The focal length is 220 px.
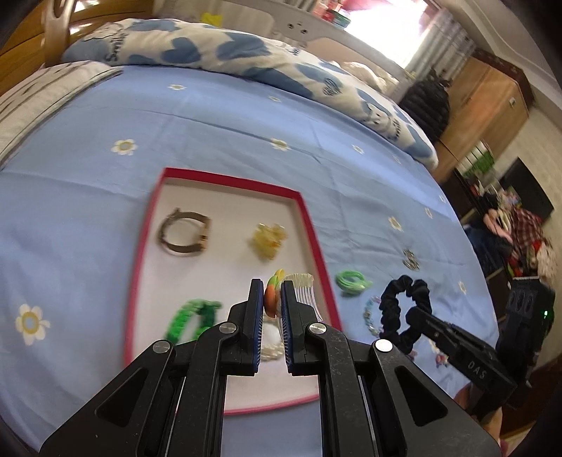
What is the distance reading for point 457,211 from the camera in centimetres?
150.3

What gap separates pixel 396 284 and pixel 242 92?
65.6 cm

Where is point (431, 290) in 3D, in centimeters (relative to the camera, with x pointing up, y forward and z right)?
(-13.0, 37.0, 35.5)

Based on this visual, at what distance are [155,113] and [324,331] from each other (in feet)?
1.621

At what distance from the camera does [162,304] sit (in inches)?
7.36

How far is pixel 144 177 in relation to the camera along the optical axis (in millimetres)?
268

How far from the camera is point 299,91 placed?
70.2 centimetres

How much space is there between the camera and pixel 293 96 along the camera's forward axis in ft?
2.308

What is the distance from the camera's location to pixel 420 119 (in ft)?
5.401

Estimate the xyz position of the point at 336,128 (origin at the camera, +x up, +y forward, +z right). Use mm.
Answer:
(367, 685, 232)

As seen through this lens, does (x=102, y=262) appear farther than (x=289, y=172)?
No

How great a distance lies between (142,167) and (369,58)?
1.712m

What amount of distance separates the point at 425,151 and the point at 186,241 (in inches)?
51.56

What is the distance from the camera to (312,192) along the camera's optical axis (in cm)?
39.5

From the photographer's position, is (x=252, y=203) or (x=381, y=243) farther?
(x=381, y=243)

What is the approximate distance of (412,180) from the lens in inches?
29.21

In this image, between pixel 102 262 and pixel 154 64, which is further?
pixel 154 64

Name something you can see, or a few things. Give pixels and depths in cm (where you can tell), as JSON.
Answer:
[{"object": "watch", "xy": [184, 232], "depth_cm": 24.7}, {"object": "red-rimmed tray", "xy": [313, 232], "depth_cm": 29.7}, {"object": "green hair tie", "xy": [353, 281]}, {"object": "yellow clip", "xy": [269, 241], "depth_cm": 26.2}, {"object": "green bracelet", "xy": [191, 318]}, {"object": "quilt", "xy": [218, 53], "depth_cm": 56.5}]
